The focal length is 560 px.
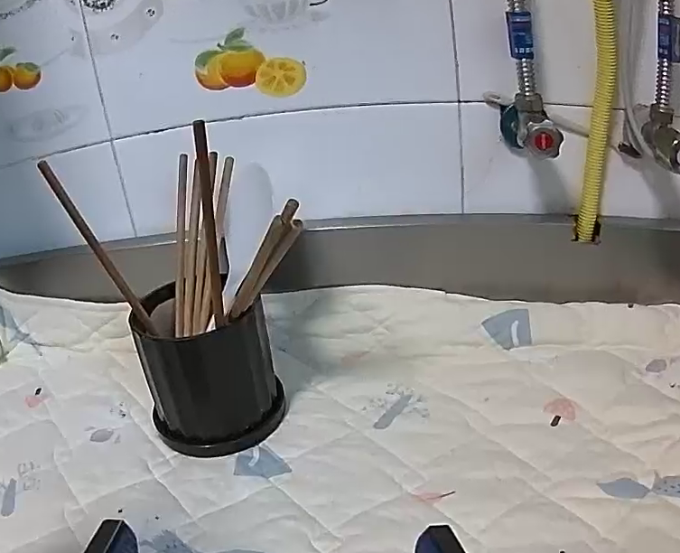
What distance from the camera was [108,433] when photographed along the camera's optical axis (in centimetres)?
44.3

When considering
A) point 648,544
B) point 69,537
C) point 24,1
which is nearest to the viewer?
point 648,544

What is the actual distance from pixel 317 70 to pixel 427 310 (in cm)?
24.2

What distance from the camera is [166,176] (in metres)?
0.529

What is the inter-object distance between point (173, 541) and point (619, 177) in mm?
506

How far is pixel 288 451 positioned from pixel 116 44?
403 millimetres

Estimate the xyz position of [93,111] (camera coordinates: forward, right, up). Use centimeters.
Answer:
(49.9, -23.7, 17.4)

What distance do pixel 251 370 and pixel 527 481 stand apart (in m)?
0.222

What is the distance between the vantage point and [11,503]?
0.368 metres

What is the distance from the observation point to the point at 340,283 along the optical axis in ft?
1.767

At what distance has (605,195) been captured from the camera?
50.2cm

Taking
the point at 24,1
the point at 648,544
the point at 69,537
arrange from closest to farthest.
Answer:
the point at 648,544, the point at 69,537, the point at 24,1

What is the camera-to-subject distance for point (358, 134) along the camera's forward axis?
502 millimetres

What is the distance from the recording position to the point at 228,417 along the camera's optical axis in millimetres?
408

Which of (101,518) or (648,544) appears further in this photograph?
(101,518)

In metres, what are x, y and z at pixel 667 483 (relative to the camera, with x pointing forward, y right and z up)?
(0.337, 0.248, -0.137)

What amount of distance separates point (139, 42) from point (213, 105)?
96 millimetres

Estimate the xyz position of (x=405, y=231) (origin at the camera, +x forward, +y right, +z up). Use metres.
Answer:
(0.513, 0.060, 0.042)

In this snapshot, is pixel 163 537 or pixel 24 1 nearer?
pixel 163 537

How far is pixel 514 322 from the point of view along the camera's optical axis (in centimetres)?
49.9

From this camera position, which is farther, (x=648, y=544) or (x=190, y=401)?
(x=190, y=401)

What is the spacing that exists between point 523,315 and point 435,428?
150 millimetres

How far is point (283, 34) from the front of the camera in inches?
18.21
